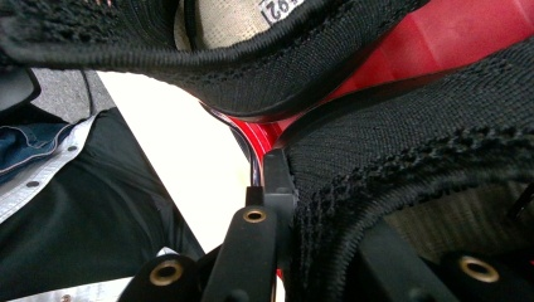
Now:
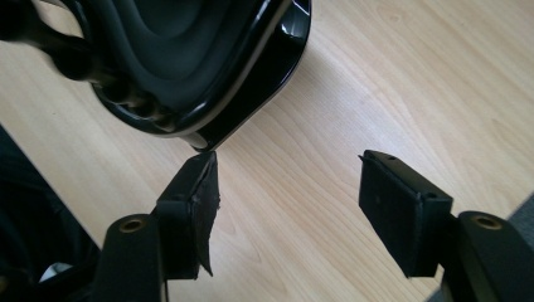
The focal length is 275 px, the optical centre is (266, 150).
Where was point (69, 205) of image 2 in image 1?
[186, 218]
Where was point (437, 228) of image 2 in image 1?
on the gripper
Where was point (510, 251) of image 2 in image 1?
on the gripper
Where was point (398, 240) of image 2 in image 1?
on the gripper
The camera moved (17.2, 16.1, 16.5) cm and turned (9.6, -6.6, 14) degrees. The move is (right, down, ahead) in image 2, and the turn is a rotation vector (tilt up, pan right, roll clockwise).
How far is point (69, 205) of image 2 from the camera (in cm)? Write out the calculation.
In image 1: (186, 218)
Lens distortion: small
With the camera's turn undone = (186, 218) rotated by (-9.6, 6.6, -14) degrees = (240, 281)
Disparity in x = 240 − 69 = 171 px
Pixels from centre = 240 − 266 = -26 px
Depth = (focal length × move right − pixels from centre × move ahead) / disparity = (275 × 17.2 − (-26) × 16.5) / 171 = (4730 − (-429)) / 171 = 5159 / 171 = 30.2 cm
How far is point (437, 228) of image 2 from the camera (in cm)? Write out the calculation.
In image 1: it moves with the camera, so can't triangulate
Depth by eye ≈ 7.0 cm
